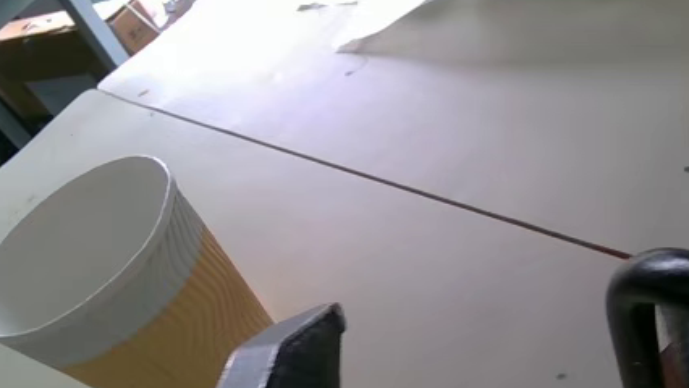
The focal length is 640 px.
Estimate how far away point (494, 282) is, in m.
0.240
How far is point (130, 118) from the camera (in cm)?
46.3
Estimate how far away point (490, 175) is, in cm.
28.0
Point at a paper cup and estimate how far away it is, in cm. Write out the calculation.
Position in the image: (110, 285)
Edge pixels: (67, 373), (192, 208)
Size in the image = √((192 − 67)² + (373 − 208)²) = 207 px
Physical size ≈ 6.0 cm
Depth = focal length × physical size / size in the image = 640 × 6.0 / 207 = 18.6 cm
